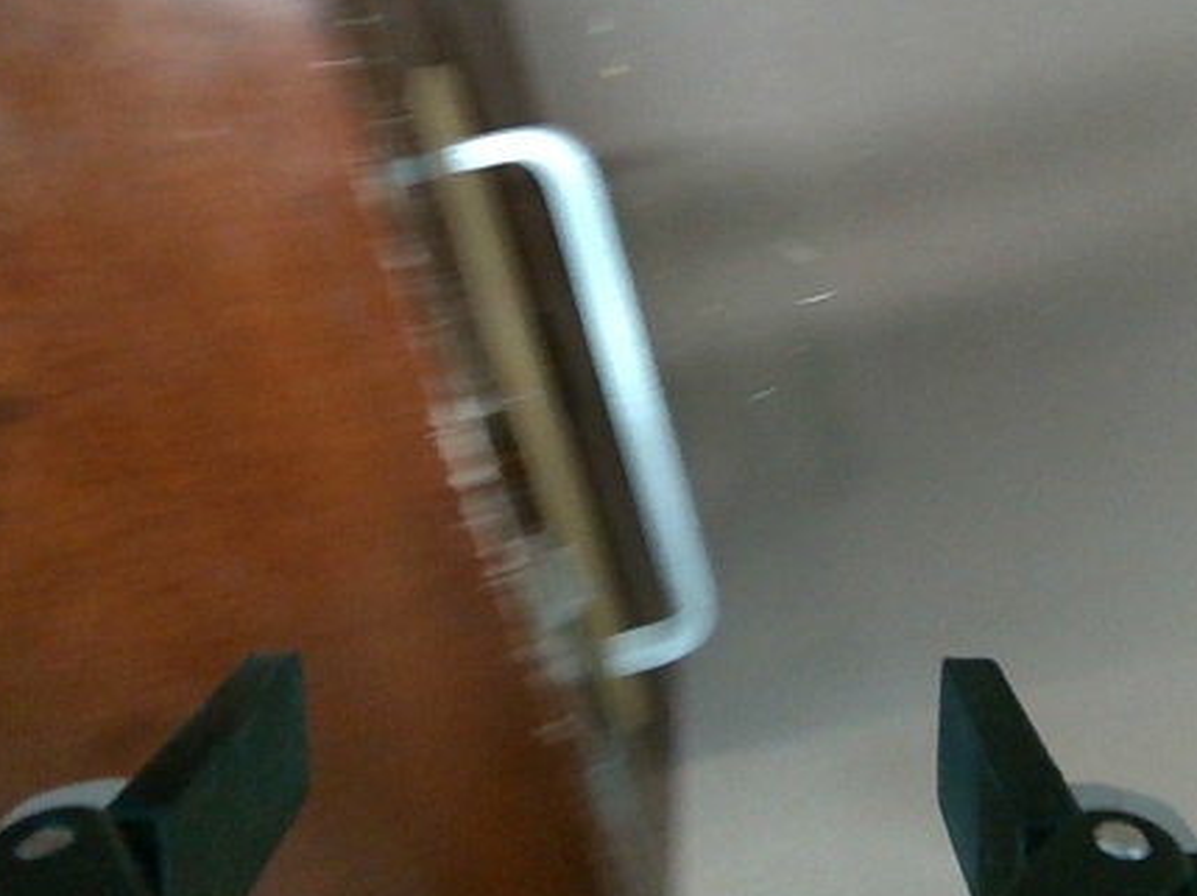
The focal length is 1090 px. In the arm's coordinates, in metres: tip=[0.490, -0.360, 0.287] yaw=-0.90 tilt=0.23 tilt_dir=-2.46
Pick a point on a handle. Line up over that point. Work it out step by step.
Handle: pixel (573, 182)
Going straight down, the gripper lands at: (649, 356)
Error right in the picture ≈ -0.018 m
Error up in the picture ≈ 0.049 m
Picture right, in the arm's axes = (cos(yaw), sin(yaw)) = (cos(-0.90), sin(-0.90)) = (0.622, -0.783)
Picture up, in the arm's axes = (-sin(yaw), cos(yaw)) = (0.783, 0.622)
Move = error right × picture right + error up × picture up = -0.018 × (0.622, -0.783) + 0.049 × (0.783, 0.622) = (0.027, 0.045) m
Target = tip + move = (0.490, -0.360) + (0.027, 0.045) = (0.517, -0.315) m
Distance to move = √(0.027² + 0.045²) = 0.052 m
Lined up before the move (within 0.02 m)? 0.052 ≥ 0.02, so no
